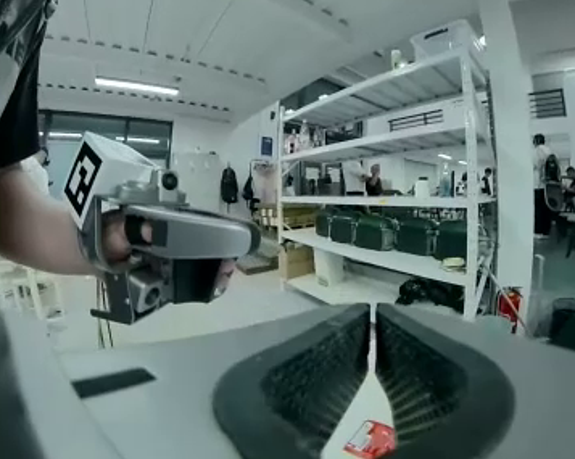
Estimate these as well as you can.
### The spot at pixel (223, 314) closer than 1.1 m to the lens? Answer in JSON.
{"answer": false}

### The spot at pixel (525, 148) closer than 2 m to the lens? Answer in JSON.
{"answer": true}

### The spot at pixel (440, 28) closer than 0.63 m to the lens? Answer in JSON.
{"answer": false}

